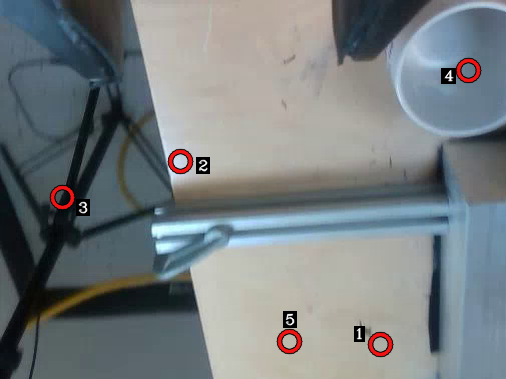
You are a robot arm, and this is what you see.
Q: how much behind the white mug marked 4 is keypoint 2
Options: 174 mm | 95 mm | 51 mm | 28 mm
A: 95 mm
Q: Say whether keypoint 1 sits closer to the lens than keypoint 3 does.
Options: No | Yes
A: Yes
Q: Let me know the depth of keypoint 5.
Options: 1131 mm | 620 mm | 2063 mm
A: 620 mm
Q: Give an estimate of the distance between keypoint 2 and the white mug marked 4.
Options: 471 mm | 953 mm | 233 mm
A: 233 mm
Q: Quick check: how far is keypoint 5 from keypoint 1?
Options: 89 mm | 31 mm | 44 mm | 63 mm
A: 89 mm
